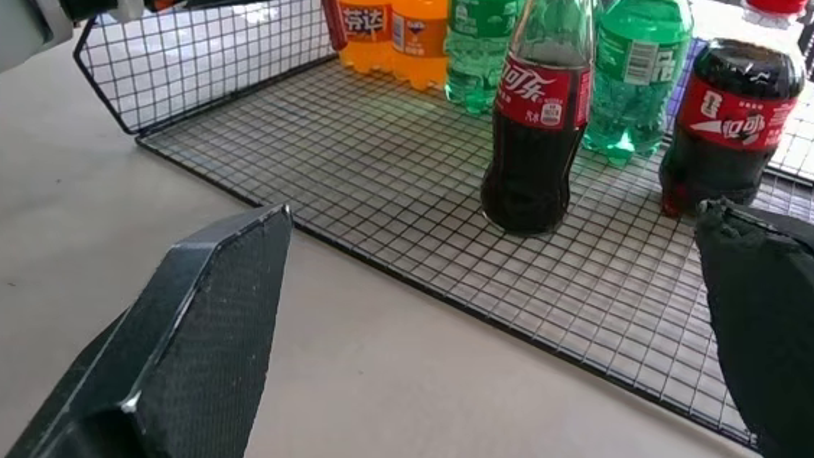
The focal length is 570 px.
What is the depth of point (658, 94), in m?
0.382
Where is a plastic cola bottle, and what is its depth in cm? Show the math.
Position in the image: (735, 97)
Edges: (688, 75), (786, 117)
Apparent size = √((786 - 688)² + (117 - 75)²) = 107 px
True size ≈ 5.6 cm
Distance = focal length · true size / apparent size = 570 · 5.6 / 107 = 29.8 cm
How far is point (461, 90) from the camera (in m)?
0.465
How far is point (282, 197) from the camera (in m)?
0.361
